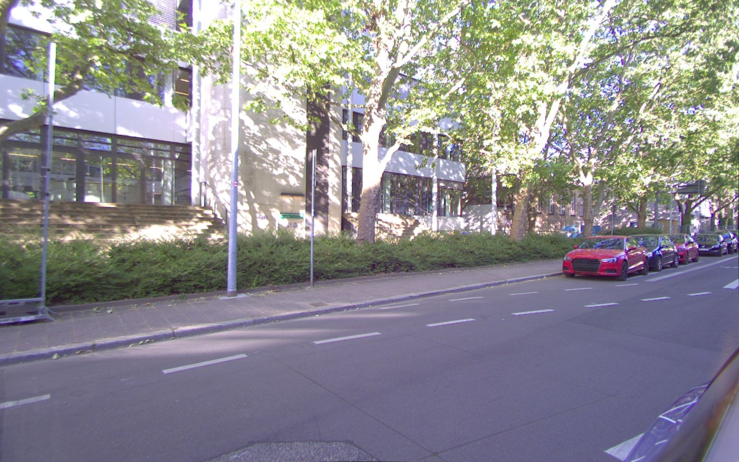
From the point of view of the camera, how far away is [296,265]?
941 centimetres

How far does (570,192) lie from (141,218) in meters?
56.2

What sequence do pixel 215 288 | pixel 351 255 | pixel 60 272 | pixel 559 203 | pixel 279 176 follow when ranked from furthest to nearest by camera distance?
pixel 559 203
pixel 279 176
pixel 351 255
pixel 215 288
pixel 60 272

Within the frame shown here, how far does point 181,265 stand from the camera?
798 centimetres

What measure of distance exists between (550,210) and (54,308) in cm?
5415

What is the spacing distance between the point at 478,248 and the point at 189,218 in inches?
442

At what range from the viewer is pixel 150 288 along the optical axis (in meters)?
7.27

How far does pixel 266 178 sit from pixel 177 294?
1035 cm

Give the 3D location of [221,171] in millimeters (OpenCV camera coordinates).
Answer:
(-6203, -2285, 16517)

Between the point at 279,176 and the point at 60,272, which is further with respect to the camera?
the point at 279,176

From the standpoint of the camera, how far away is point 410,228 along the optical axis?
72.0ft

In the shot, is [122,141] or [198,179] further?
[122,141]

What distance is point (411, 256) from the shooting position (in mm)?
12396

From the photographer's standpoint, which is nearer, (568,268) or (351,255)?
(351,255)

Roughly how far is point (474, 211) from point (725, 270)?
1175 inches

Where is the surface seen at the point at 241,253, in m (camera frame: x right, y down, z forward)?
(-3.02, 0.63, 9.41)

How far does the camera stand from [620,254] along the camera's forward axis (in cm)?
1203

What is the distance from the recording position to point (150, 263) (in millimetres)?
7752

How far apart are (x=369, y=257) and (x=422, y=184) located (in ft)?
90.0

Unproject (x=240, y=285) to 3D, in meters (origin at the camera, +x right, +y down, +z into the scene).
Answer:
(-2.71, 1.25, 8.38)

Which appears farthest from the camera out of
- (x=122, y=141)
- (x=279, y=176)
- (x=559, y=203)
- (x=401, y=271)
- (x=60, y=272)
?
(x=559, y=203)

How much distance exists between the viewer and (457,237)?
15863 mm

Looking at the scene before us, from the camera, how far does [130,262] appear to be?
775 centimetres
